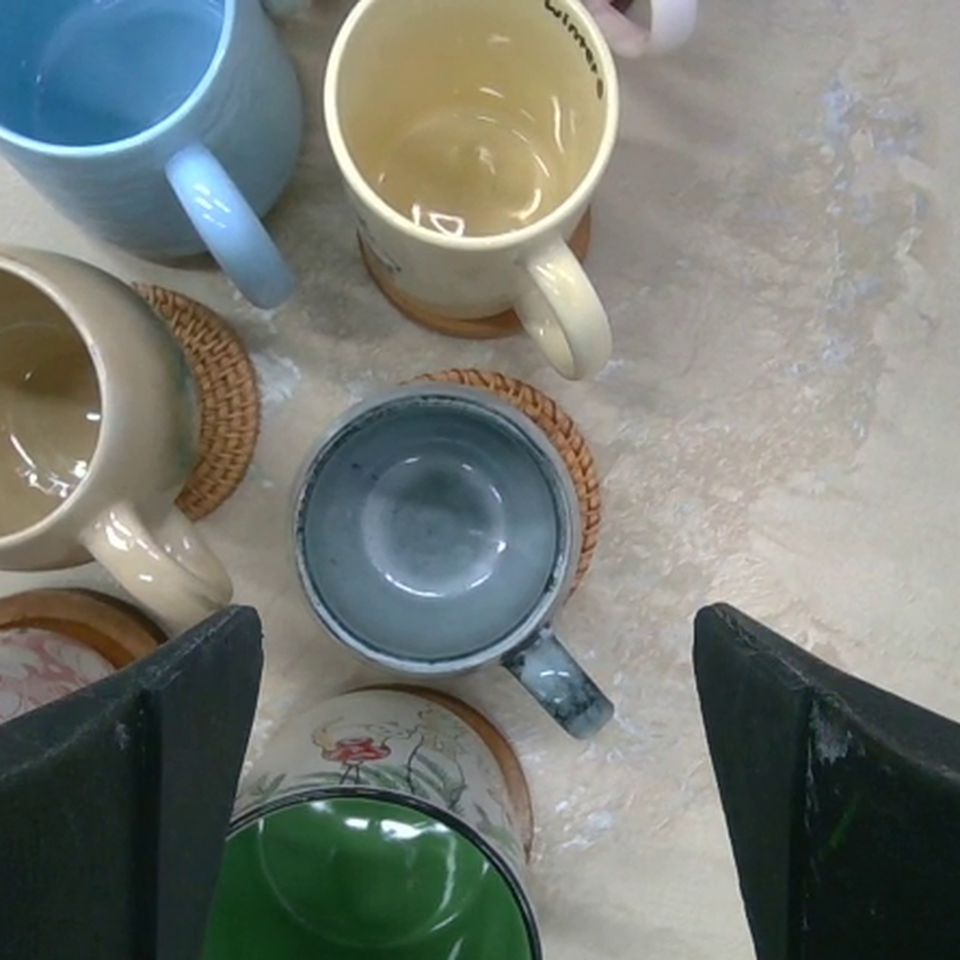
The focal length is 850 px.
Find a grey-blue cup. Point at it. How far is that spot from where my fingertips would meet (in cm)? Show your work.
Where the fingertips would meet: pixel (477, 620), depth ≈ 15.0 cm
Grey-blue cup: pixel (429, 522), depth ≈ 32.1 cm
Ahead = object depth - fingertip depth = 32.1 - 15.0 = 17.1 cm
Right of the fingertips ≈ -1.9 cm
Down from the fingertips ≈ -1.9 cm
Distance = √(ahead² + right² + down²) = √(17.1² + (-1.9)² + (-1.9)²) = 17.3 cm
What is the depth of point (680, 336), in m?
0.338
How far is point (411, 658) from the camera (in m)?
0.244
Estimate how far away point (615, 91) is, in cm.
22.9
